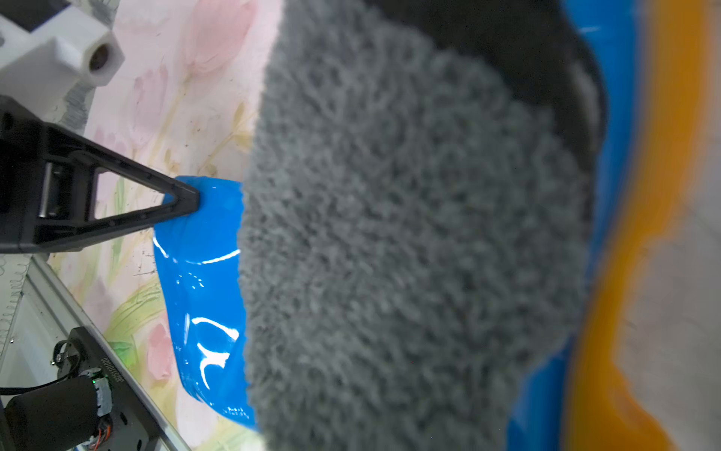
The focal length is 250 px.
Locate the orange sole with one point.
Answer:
(643, 234)

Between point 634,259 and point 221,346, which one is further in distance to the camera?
point 221,346

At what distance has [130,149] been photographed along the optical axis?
32.8 cm

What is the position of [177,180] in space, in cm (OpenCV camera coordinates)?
(-12.4, -2.6, 17.4)

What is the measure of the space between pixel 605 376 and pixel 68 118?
2.258 ft

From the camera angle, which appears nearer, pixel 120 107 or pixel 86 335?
pixel 86 335

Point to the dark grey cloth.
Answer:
[409, 234]

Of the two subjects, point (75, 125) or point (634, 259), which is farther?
point (75, 125)

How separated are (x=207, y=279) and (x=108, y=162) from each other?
89 mm

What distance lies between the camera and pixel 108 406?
26.9 cm

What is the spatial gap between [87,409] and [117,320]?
83 millimetres

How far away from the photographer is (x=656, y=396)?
11.9 centimetres

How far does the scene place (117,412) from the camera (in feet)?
0.876

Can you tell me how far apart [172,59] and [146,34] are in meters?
0.084

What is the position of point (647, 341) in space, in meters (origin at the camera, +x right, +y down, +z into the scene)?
(0.140, 0.054, 0.122)

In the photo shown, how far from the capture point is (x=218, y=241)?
17.0 centimetres

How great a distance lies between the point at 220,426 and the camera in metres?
0.223

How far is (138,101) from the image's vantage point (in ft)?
1.089

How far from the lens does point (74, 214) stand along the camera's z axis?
0.478 feet
